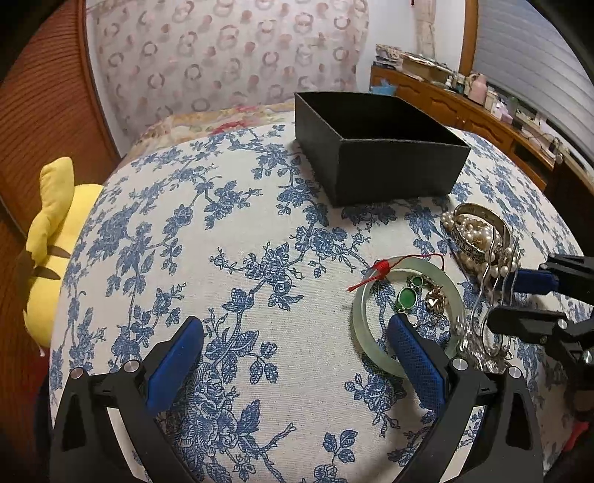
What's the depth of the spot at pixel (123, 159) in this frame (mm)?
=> around 803 millimeters
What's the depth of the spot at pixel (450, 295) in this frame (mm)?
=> around 120 millimeters
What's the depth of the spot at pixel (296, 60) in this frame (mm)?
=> around 1436 millimeters
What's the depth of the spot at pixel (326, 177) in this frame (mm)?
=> around 167 millimeters
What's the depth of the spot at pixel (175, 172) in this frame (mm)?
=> around 211 millimeters
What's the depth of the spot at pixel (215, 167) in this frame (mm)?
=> around 211 millimeters
